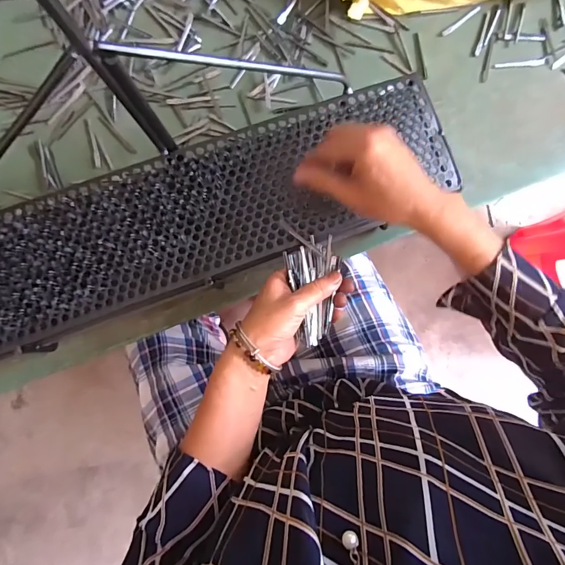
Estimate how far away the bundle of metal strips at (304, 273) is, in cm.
37.9
